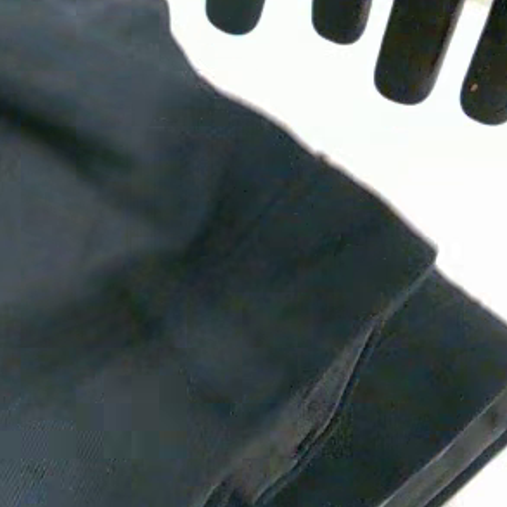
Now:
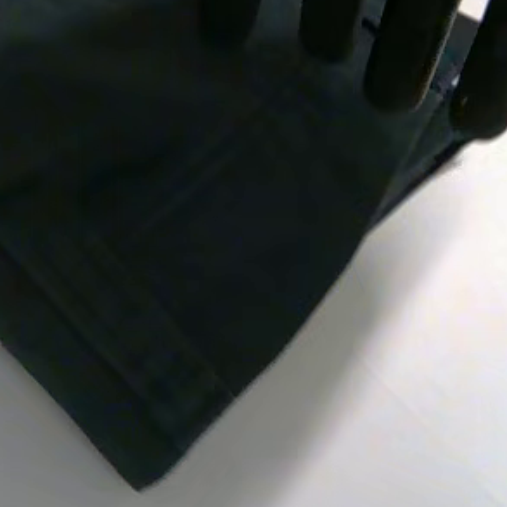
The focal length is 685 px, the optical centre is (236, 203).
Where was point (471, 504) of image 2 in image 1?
out of view
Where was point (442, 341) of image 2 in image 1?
out of view
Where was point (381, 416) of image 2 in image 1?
out of view
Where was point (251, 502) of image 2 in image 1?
out of view
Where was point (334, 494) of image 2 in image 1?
out of view
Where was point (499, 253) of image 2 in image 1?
out of view
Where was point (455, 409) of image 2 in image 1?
out of view
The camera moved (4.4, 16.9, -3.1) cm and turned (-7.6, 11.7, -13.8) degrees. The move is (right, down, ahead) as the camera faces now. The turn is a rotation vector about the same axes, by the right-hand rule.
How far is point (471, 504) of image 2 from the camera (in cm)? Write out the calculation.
In image 1: out of view, so can't triangulate
Depth by eye ≈ 24.5 cm
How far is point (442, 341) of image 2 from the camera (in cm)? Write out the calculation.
In image 1: out of view, so can't triangulate
Depth by eye ≈ 27.8 cm
